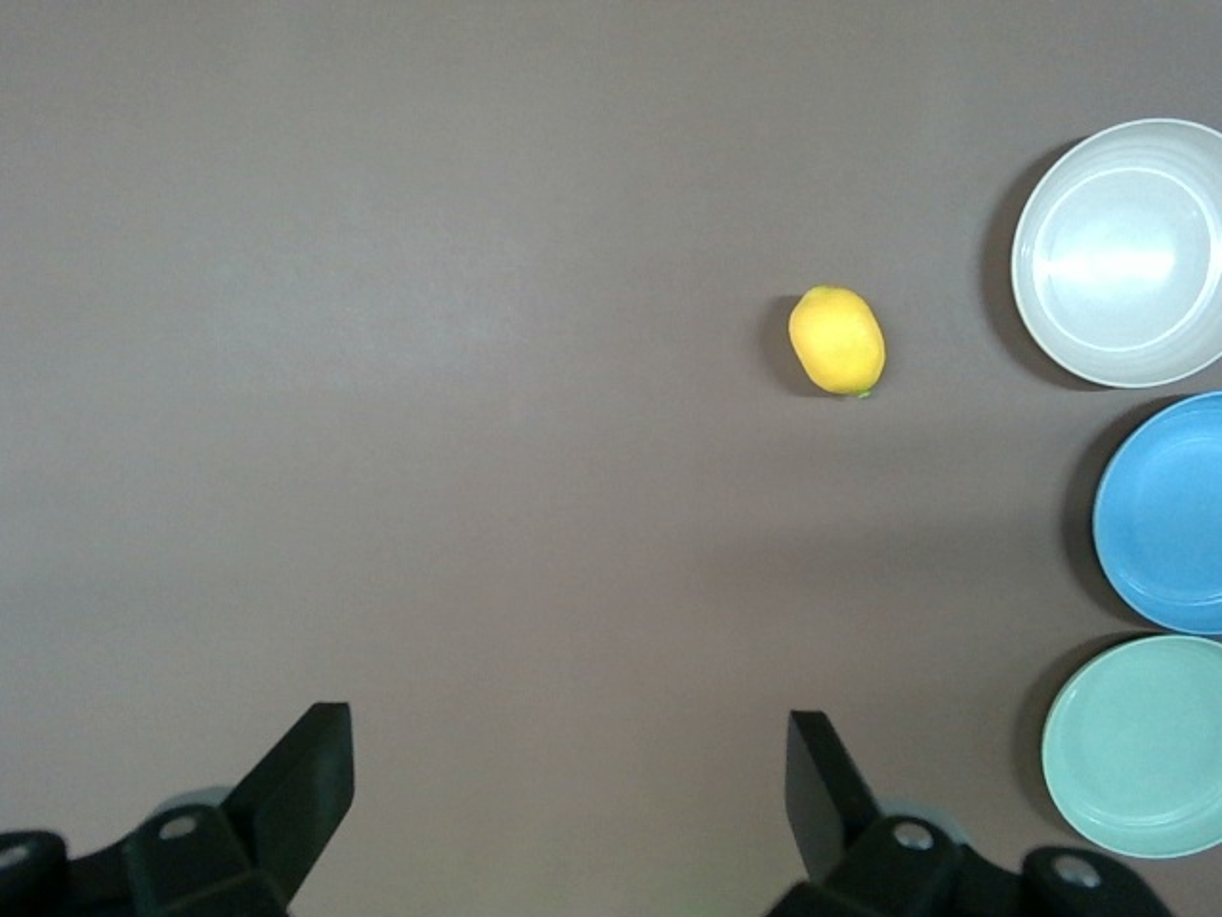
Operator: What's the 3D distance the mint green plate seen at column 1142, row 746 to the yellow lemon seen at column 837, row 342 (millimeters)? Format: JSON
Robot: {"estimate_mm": 445}
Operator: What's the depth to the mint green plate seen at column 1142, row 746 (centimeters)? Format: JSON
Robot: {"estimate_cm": 62.5}
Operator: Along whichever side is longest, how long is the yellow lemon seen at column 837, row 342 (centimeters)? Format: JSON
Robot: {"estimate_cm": 9.1}
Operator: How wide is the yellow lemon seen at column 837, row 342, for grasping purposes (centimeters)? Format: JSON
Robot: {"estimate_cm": 6.4}
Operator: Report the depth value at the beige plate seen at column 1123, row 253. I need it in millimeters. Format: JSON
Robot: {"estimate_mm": 572}
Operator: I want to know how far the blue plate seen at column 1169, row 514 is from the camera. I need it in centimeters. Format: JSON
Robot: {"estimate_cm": 59.9}
